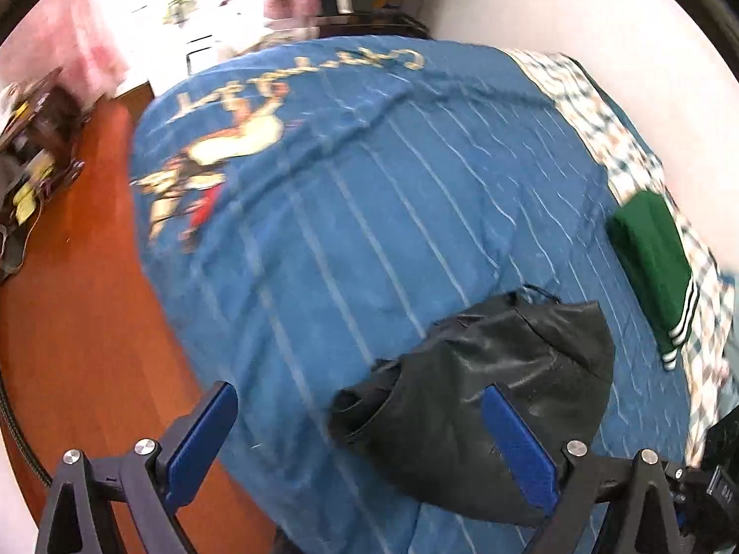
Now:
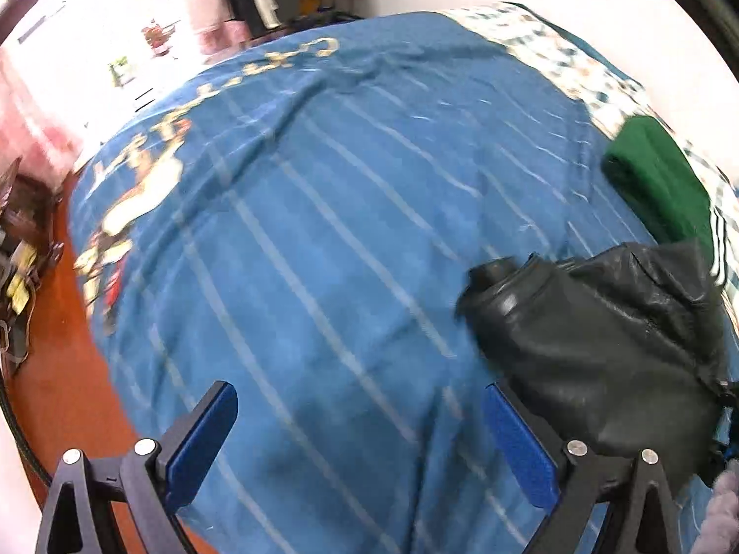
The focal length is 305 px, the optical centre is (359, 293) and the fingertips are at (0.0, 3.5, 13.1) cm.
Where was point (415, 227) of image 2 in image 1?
[468, 234]
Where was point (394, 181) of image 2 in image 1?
[455, 194]
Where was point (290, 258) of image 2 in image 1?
[375, 230]
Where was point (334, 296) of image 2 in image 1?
[407, 270]
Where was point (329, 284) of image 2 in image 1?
[404, 259]
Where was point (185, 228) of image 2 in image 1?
[289, 179]
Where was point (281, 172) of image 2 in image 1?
[373, 160]
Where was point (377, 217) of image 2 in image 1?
[442, 219]
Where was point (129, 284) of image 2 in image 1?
[224, 212]
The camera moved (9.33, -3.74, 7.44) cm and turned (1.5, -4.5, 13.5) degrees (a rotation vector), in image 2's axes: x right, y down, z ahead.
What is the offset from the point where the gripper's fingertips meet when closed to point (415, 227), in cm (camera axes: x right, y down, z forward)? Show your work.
Match in image 1: (468, 234)
Lens distortion: too large to triangulate
Depth by eye ≈ 28.8 cm
Right of the camera ≈ 5.5 cm
Down from the camera ≈ -6.4 cm
Offset = (right, down, depth) - fingertips = (5.5, -6.4, 28.8) - (0.0, 3.5, 13.1) = (5.5, -9.9, 15.7) cm
Between the fingers? no
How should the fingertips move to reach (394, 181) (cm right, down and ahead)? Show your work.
Match in image 1: (455, 194)
Lens distortion: too large to triangulate
Depth by eye ≈ 31.1 cm
Right of the camera ≈ 3.8 cm
Down from the camera ≈ -12.0 cm
Offset = (right, down, depth) - fingertips = (3.8, -12.0, 31.1) - (0.0, 3.5, 13.1) = (3.8, -15.5, 18.0) cm
Between the fingers? no
